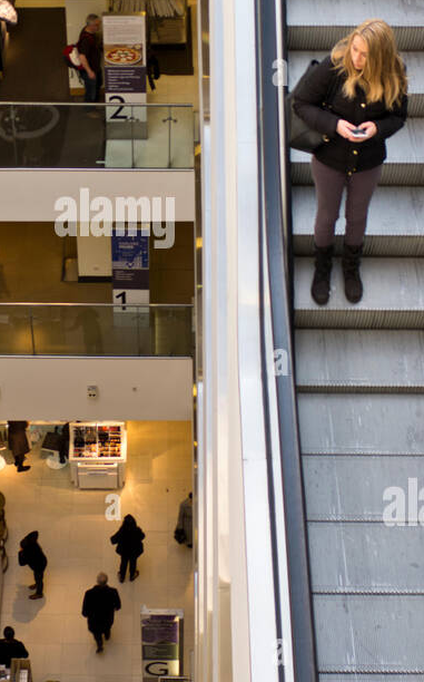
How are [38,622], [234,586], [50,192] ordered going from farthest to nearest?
[38,622] → [50,192] → [234,586]

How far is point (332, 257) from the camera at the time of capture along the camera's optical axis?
21.1ft

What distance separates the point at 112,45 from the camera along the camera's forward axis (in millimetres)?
12964

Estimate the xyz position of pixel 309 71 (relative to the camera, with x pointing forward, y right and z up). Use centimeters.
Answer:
(598, 44, 120)

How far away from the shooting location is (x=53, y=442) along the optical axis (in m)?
17.1

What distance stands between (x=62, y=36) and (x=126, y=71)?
98.5 inches

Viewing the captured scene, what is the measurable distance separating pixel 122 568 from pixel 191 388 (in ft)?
8.88

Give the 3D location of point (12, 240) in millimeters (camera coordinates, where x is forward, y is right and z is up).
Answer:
(15767, -2362, 1194)

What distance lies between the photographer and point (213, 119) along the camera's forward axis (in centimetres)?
790

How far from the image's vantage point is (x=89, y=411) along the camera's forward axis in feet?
48.7

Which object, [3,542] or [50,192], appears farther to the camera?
[3,542]

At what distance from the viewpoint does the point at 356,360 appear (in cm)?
643

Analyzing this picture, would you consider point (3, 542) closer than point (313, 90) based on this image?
No

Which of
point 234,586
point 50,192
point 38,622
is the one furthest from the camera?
point 38,622

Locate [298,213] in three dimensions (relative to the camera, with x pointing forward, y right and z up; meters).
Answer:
(6.61, 0.43, 0.63)

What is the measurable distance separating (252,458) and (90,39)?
880cm

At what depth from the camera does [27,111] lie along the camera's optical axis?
12.8 metres

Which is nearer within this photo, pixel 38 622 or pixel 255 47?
pixel 255 47

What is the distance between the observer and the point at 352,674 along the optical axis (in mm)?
5599

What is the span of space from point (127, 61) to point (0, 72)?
2207mm

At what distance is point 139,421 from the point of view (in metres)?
17.7

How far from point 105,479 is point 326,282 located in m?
10.9

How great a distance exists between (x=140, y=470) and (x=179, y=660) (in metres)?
3.25
